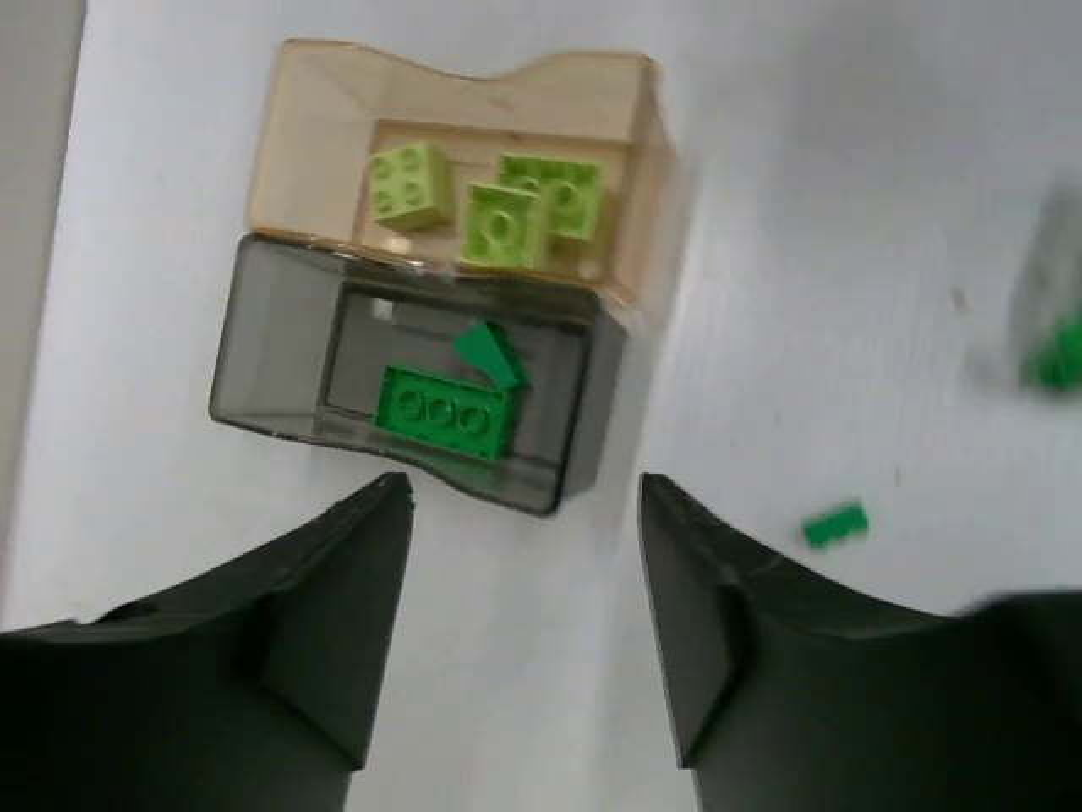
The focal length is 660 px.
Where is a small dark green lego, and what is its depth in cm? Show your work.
Pixel: (486, 347)
Edges: (471, 327), (506, 389)
Apparent size = √((506 − 471)² + (389 − 327)²) = 71 px
Actual size ≈ 3.1 cm
Depth = focal length × actual size ÷ apparent size = 660 × 3.1 ÷ 71 = 28.8 cm
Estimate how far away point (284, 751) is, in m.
0.080
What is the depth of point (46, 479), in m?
0.399
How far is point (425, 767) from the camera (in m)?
0.314
